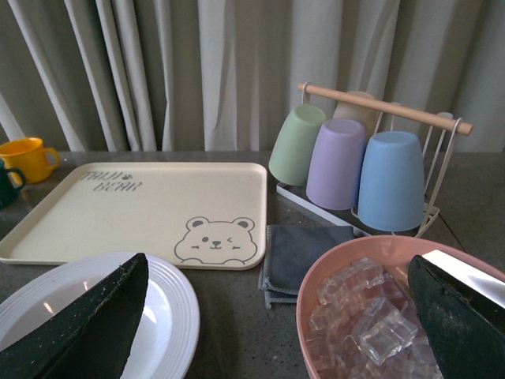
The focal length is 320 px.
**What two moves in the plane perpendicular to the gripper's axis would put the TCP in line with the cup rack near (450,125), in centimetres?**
right 21.9; down 4.3

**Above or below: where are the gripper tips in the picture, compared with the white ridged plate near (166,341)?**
above

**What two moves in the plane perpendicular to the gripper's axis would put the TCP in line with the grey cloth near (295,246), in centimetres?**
right 4.9; down 20.4

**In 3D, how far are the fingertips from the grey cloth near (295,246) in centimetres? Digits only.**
33.0

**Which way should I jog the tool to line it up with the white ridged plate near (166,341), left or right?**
left

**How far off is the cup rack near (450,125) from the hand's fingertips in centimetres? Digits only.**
35.4

